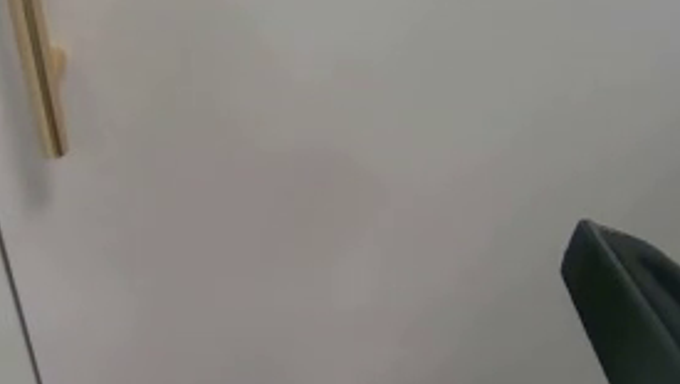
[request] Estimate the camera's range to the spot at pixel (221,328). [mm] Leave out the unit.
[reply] 407
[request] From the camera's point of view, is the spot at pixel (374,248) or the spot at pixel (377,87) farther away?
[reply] spot at pixel (374,248)
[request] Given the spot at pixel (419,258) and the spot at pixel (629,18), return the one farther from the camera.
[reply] spot at pixel (419,258)
